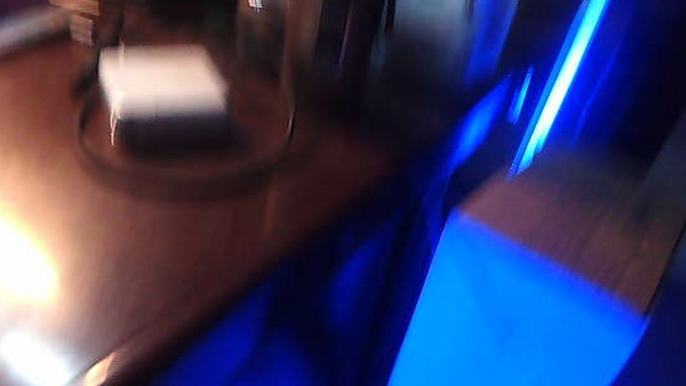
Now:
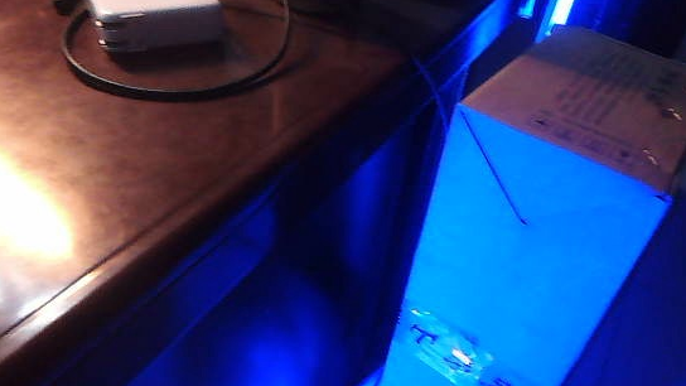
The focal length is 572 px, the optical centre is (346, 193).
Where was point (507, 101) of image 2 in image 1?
[497, 212]
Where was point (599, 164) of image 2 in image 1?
[582, 283]
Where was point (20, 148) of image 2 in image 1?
[30, 231]
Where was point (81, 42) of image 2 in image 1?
[92, 127]
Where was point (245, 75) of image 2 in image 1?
[249, 165]
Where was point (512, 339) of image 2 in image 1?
out of view
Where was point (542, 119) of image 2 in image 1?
[530, 233]
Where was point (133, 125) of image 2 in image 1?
[139, 213]
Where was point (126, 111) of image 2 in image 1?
[134, 198]
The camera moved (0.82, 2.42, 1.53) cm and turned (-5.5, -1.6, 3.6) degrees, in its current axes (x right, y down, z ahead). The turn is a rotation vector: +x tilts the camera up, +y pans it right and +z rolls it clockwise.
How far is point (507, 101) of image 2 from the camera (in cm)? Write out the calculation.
Same point in image 1: (497, 212)
Lens distortion: small
Corrected for the turn = (497, 212) rotated by (5.5, 1.6, -3.6) degrees = (514, 147)
Parallax in y = 147 − 101 = 46 px
Pixels from centre = 147 − 193 = -46 px
Depth = (focal length × move down − pixels from centre × move ahead) ÷ parallax = (572 × 2.42 − (-46) × 1.53) ÷ 46 = (1384.24 − (-70.38)) ÷ 46 = 1454.62 ÷ 46 = 31.6 cm
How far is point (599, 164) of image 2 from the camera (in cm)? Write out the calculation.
Same point in image 1: (582, 283)
Lens distortion: small
Corrected for the turn = (582, 283) rotated by (5.5, 1.6, -3.6) degrees = (602, 213)
Parallax in y = 213 − 164 = 49 px
Pixels from centre = 213 − 193 = 20 px
Depth = (focal length × move down − pixels from centre × move ahead) ÷ parallax = (572 × 2.42 − 20 × 1.53) ÷ 49 = (1384.24 − 30.6) ÷ 49 = 1353.64 ÷ 49 = 27.6 cm
